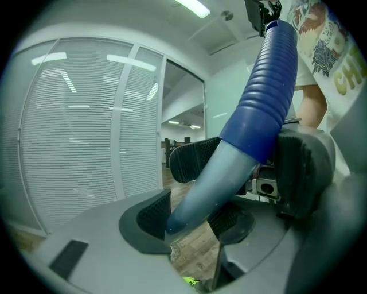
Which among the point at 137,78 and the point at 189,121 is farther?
the point at 189,121

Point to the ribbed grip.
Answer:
[264, 91]

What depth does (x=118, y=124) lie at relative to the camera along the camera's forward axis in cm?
70.8

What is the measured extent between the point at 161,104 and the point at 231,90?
3.571 feet

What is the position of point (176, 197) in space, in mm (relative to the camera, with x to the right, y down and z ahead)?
(-191, 1015, 1576)

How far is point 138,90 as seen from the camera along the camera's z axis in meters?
0.800

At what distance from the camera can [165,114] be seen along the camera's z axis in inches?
158.59

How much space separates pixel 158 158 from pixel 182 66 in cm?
153.9

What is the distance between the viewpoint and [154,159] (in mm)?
951

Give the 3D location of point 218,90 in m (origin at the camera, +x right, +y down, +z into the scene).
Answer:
(0.574, -1.000, 1.302)

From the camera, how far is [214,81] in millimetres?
1343

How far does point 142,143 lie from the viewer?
86.8cm

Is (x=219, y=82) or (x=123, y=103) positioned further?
(x=219, y=82)

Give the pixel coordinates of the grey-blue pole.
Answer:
(215, 181)

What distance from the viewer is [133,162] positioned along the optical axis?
80.6 cm

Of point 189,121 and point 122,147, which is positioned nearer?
point 122,147

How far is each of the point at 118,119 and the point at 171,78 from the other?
3.220 meters

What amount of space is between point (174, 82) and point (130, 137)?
11.348ft

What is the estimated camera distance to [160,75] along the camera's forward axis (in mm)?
941
